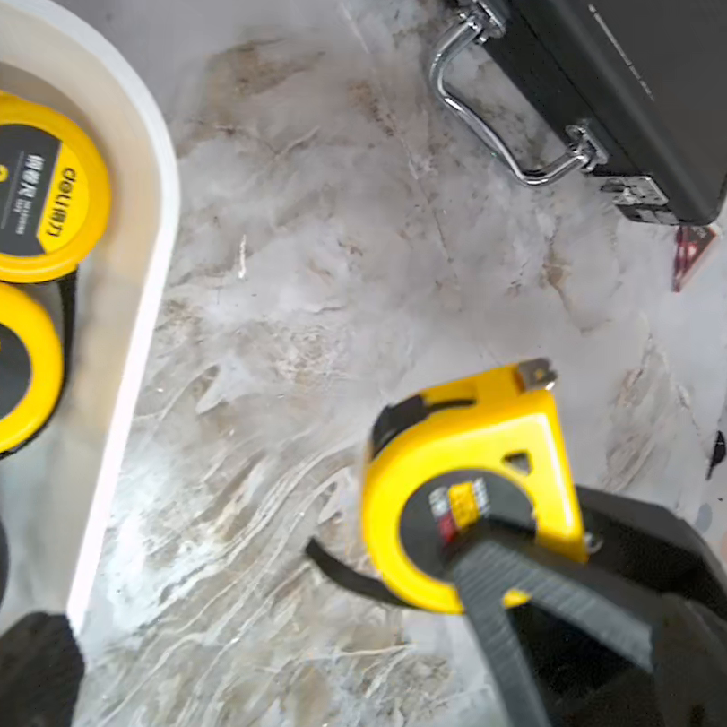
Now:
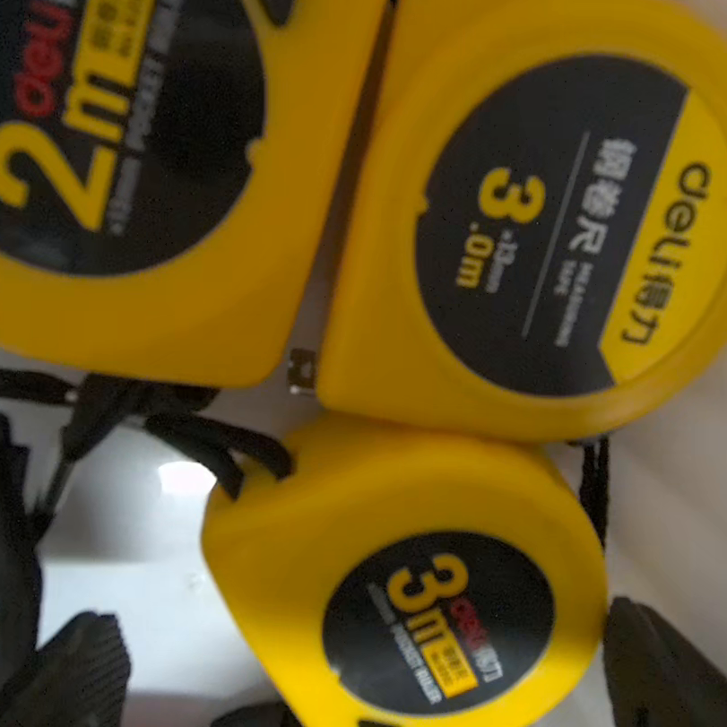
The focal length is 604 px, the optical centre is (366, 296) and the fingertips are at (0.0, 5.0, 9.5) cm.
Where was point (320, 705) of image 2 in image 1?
out of view
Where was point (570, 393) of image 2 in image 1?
[25, 255]
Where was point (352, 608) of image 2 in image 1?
out of view
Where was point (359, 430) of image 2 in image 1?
out of view
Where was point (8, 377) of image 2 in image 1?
out of view
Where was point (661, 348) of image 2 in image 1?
[64, 239]
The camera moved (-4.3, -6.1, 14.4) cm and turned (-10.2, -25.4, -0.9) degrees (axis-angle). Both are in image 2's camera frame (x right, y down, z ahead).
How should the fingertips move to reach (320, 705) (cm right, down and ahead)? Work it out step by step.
In image 1: out of view, so can't triangulate
Estimated depth: about 8.9 cm
Right of the camera: about -0.7 cm
Down from the camera: about 5.6 cm
From the fingertips = (right, down, depth) - fingertips = (-0.7, 5.6, 8.9) - (0.0, 5.0, 9.5) = (-0.7, 0.6, -0.6) cm
Between the fingers? yes
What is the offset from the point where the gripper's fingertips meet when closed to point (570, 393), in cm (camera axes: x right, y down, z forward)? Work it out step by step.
In image 1: (25, 255)
Lens distortion: small
Corrected for the turn = (25, 255) rotated by (10.2, 25.4, 0.9) degrees = (321, 153)
Parallax in x = 321 - 570 = -249 px
Pixels from centre = 321 - 366 = -45 px
Depth = (focal length * move right - pixels from centre * move ahead) / parallax = (604 * (-4.3) - (-45) * 14.4) / (-249) = (-2597.2 - (-648)) / (-249) = -1949.2 / (-249) = 7.8 cm
Right of the camera = (x - centre x) * depth / focal length = (570 - 366) * 7.8 / 604 = 2.6 cm
Down from the camera = (y - centre y) * depth / focal length = (393 - 296) * 7.8 / 604 = 1.3 cm
From the fingertips = (right, down, depth) - fingertips = (2.6, 1.3, 7.8) - (0.0, 5.0, 9.5) = (2.6, -3.7, -1.7) cm
Between the fingers? no
